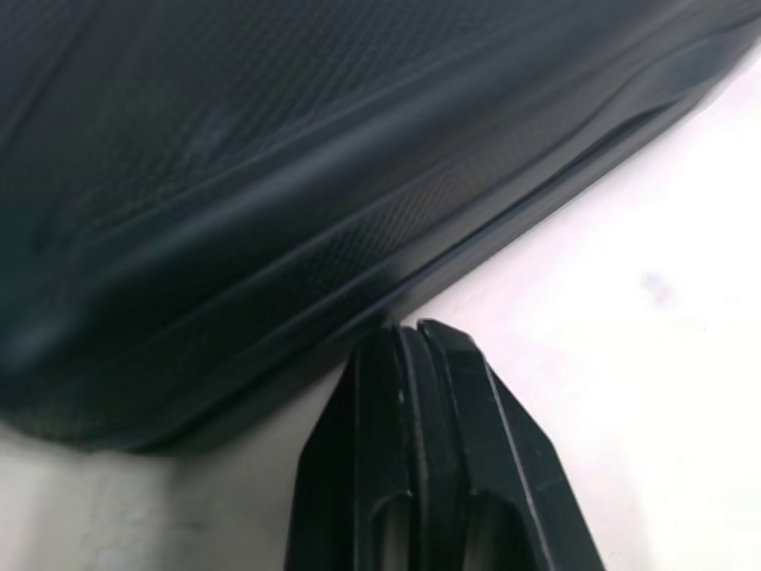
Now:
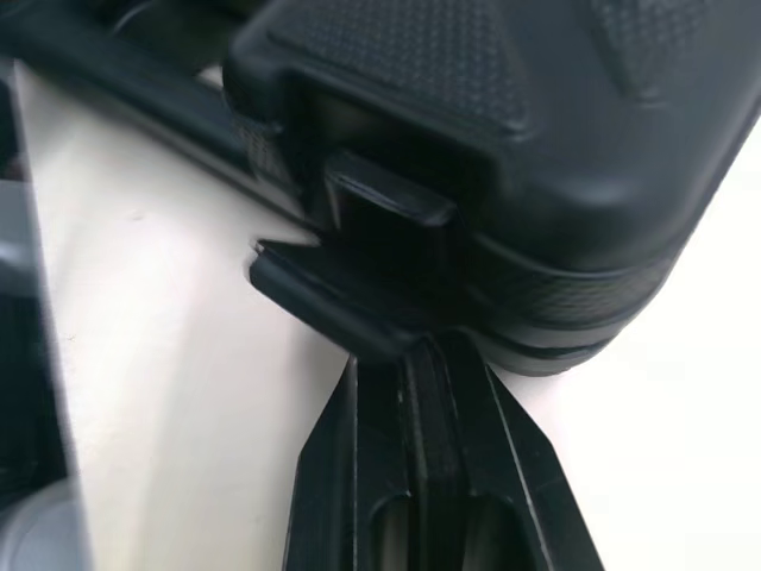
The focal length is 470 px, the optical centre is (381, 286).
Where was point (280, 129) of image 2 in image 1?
moved
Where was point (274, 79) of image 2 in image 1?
moved
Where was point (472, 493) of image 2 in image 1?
on the gripper
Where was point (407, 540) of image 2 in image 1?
on the gripper
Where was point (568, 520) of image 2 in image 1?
on the gripper
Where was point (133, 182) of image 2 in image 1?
out of view
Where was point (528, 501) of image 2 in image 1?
on the gripper
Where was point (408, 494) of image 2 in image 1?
on the gripper
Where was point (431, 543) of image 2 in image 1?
on the gripper
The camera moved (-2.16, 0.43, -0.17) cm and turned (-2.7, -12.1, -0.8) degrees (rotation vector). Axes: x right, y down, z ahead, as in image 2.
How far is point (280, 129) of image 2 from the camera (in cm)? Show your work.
Match in image 1: it moved, so can't triangulate
Depth by eye ~ 5.9 cm
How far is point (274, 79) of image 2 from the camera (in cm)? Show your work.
Match in image 1: it moved, so can't triangulate
Depth by eye ~ 5.5 cm
